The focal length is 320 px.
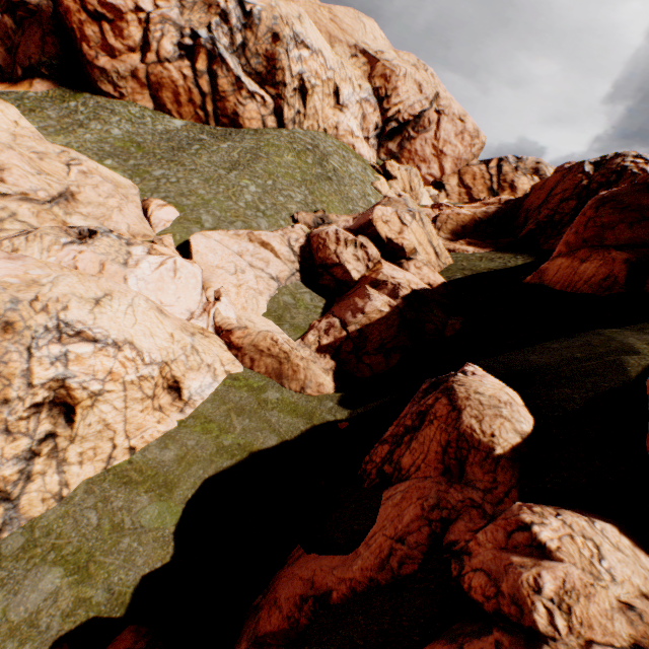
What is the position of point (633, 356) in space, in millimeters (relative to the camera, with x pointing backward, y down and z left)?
(-9297, 915, -8847)

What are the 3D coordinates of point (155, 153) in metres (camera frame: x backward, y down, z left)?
(-33.62, -17.71, 17.50)

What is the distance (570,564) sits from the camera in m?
4.50

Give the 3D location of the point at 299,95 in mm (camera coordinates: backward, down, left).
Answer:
(-44875, -31623, 3436)

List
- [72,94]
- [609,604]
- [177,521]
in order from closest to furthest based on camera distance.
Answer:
1. [609,604]
2. [177,521]
3. [72,94]

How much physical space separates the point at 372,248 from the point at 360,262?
66.1 inches

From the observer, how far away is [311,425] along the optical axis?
1588 cm

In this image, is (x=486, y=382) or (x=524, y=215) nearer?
(x=486, y=382)

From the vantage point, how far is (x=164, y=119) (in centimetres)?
3978

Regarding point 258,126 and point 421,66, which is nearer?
point 258,126

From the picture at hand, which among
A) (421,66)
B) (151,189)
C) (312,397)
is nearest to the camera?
(312,397)

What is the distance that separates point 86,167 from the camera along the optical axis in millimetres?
24344

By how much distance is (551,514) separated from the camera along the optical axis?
5480mm

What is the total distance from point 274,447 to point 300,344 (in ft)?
23.4

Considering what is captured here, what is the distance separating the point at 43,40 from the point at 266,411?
52.9 meters

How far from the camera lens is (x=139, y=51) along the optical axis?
3744cm

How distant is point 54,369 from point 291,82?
46429 mm

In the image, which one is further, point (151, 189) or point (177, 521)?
point (151, 189)

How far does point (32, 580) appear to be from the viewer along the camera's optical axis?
997 cm

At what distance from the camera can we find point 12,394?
10.2 meters

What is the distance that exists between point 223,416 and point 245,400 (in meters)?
1.39

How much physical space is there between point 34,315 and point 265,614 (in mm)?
11487

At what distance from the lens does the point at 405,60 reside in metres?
60.0
